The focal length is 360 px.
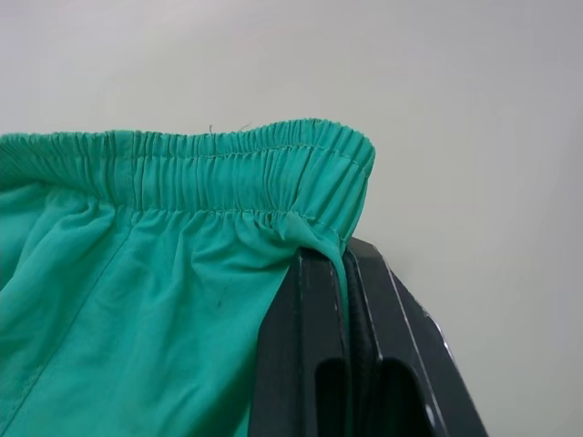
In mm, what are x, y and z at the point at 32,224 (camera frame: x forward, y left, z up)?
(121, 89, -2)

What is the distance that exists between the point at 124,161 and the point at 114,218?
20mm

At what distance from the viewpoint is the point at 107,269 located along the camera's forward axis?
0.361ft

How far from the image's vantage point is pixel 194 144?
0.106 metres

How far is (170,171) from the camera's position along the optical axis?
0.356ft

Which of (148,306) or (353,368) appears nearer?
(353,368)

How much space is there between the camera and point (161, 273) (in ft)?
0.350

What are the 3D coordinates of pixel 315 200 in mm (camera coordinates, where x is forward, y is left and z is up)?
(84, -6, 4)

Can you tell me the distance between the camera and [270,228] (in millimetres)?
95

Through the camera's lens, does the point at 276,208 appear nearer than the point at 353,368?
No

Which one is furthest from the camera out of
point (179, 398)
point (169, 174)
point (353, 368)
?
point (169, 174)

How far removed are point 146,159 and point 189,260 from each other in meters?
0.034

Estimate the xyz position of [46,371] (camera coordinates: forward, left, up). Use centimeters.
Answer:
(9.9, 6.9, -4.3)

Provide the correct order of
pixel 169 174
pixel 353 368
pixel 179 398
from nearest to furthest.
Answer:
pixel 353 368 < pixel 179 398 < pixel 169 174

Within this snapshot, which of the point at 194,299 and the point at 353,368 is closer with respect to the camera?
the point at 353,368

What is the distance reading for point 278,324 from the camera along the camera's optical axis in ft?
0.205

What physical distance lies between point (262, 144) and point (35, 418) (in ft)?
0.310

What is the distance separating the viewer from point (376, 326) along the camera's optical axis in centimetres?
6.1

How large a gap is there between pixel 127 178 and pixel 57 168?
0.085ft

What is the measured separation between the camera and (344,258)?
0.074 meters

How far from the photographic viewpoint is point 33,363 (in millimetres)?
100

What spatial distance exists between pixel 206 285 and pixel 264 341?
1.76 inches
